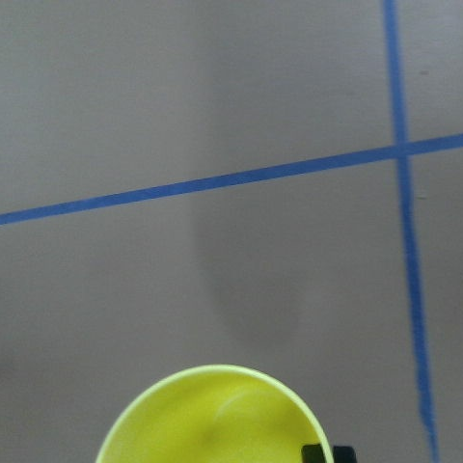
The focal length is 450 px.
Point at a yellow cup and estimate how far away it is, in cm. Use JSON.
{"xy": [209, 414], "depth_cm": 20.4}
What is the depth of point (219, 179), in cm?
36.7
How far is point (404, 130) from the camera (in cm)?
33.6
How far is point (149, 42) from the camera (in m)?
0.395
